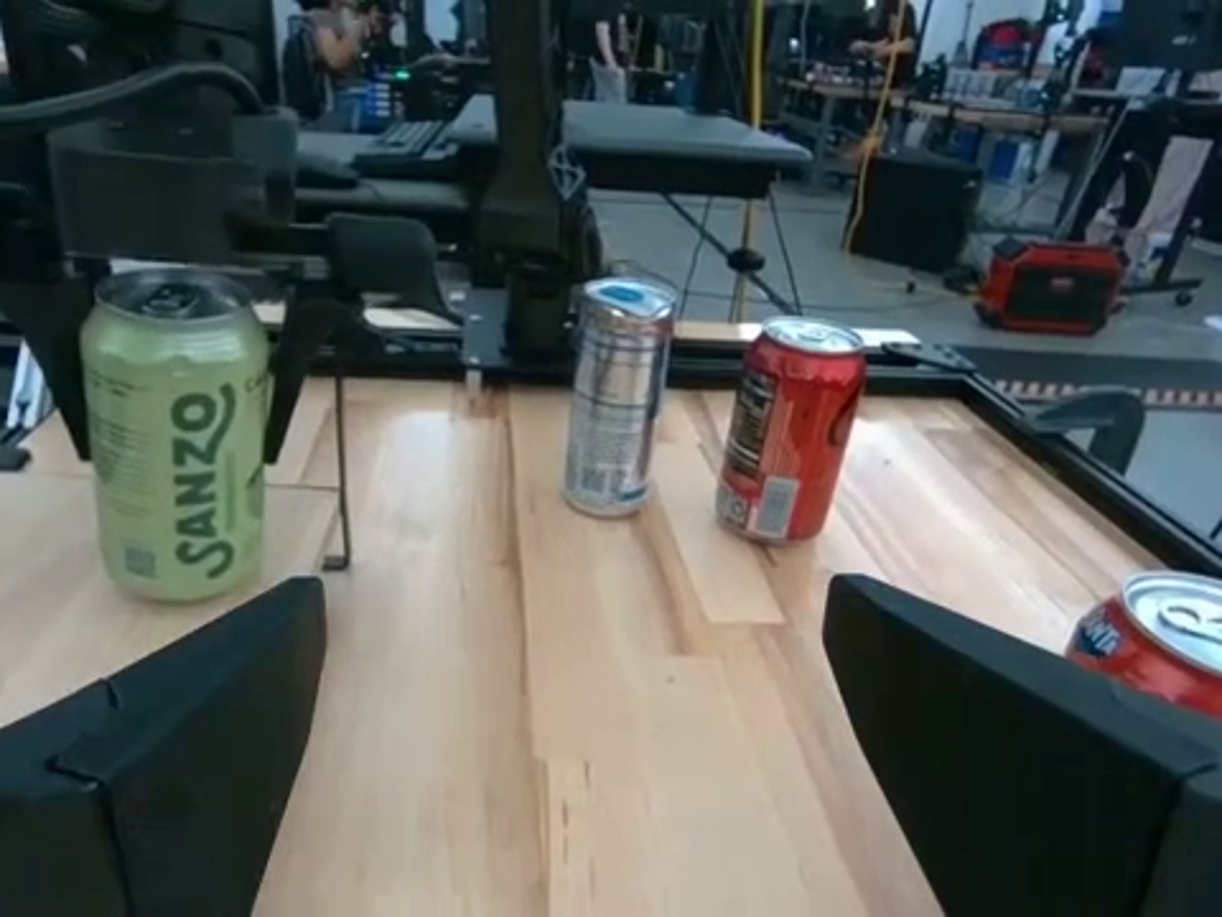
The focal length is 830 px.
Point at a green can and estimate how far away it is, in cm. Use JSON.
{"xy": [176, 347], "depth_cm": 28.4}
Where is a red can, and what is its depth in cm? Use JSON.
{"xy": [805, 355], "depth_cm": 43.4}
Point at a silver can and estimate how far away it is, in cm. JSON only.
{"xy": [625, 309], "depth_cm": 44.8}
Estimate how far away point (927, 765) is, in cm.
8.5
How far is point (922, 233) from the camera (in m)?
4.240
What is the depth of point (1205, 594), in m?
0.250
